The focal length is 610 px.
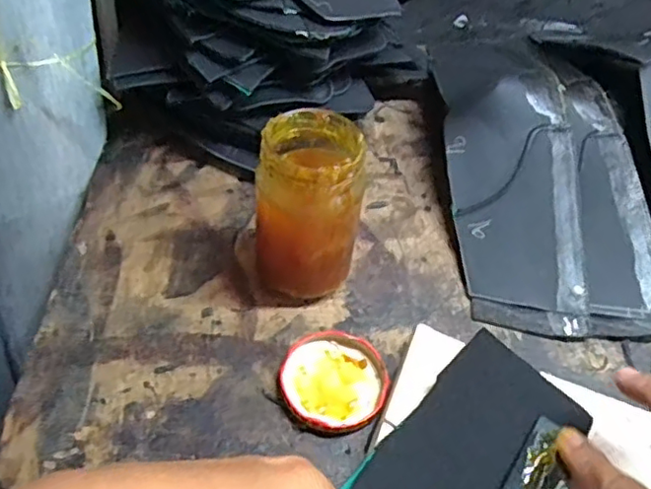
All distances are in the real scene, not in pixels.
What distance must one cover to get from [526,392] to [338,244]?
0.13m

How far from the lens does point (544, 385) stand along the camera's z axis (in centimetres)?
32.7

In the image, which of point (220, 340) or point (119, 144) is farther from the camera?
point (119, 144)

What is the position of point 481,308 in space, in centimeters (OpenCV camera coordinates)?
(10.0, 4.1, 39.2)

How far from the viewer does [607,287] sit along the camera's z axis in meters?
0.39

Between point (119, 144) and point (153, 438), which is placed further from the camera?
point (119, 144)

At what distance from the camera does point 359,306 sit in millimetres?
386

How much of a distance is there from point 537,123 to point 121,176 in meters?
0.30

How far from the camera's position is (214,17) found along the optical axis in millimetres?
426

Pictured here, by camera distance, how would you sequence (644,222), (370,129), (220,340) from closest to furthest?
(220,340)
(644,222)
(370,129)

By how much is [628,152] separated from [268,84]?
0.26 meters

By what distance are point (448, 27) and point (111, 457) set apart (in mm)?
534

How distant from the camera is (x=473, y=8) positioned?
24.66 inches

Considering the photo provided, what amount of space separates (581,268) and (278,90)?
244 millimetres

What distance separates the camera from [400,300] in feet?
1.30

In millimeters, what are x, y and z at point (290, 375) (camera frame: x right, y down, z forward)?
(-20, 74, 345)

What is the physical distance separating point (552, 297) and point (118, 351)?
267 millimetres

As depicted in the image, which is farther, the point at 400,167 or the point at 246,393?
the point at 400,167

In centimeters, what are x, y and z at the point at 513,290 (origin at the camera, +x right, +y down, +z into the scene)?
(12.1, 3.0, 39.5)

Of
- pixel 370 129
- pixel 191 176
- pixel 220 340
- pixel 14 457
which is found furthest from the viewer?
pixel 370 129

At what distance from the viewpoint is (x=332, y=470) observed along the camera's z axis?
1.039ft

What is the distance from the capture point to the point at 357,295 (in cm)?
39.3

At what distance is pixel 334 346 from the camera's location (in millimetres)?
363
